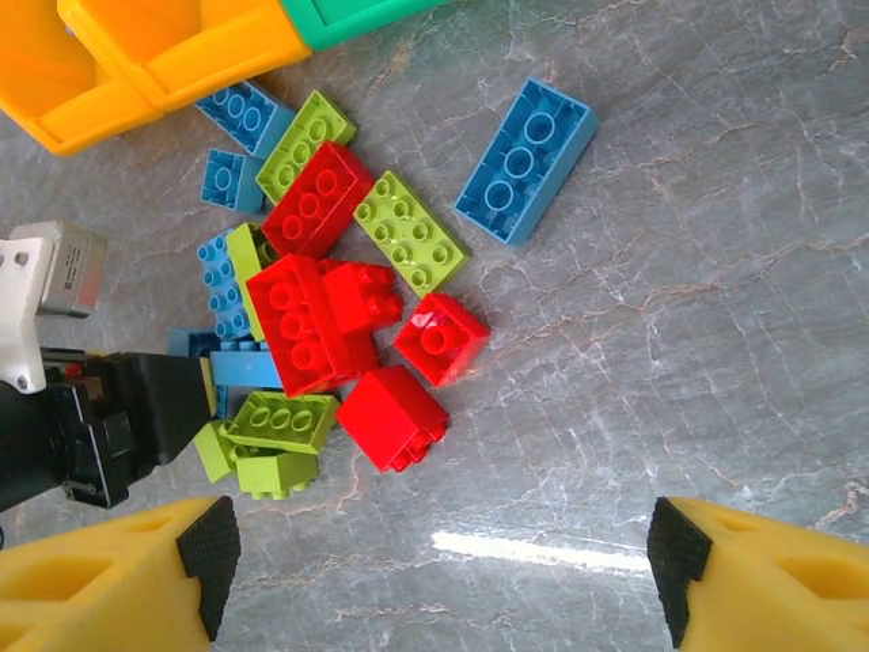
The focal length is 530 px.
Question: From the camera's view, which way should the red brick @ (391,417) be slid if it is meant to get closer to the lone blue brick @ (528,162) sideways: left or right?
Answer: Right

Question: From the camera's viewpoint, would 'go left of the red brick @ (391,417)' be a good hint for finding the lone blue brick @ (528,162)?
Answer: No

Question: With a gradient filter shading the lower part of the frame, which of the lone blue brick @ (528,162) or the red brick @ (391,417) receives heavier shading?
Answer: The red brick

